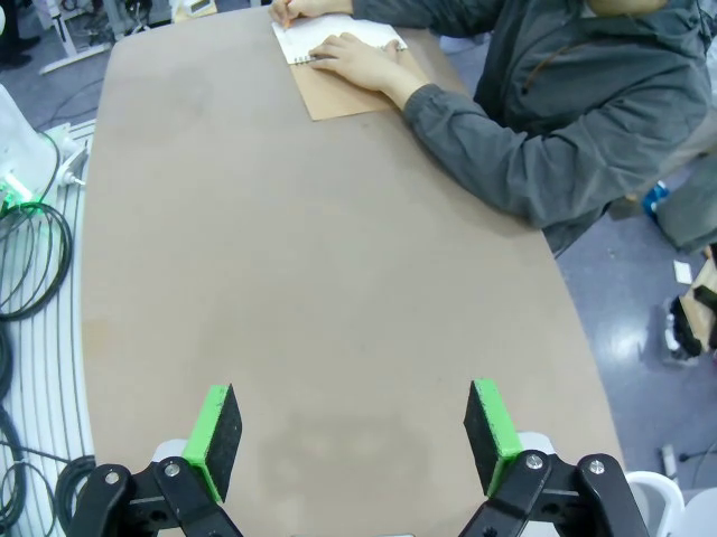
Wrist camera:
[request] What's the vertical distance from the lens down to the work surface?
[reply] about 42.0 centimeters
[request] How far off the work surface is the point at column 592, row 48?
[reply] about 18.6 centimeters
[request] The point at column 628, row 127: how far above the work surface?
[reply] about 16.4 centimeters
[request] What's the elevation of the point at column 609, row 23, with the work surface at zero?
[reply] about 22.7 centimeters
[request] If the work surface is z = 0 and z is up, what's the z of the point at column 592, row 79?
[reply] about 15.2 centimeters
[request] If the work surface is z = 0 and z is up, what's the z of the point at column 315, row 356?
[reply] about 0.0 centimeters
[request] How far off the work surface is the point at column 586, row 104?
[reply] about 11.9 centimeters
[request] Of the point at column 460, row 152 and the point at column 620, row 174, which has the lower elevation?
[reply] the point at column 460, row 152
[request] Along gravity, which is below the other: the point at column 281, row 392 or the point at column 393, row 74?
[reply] the point at column 281, row 392
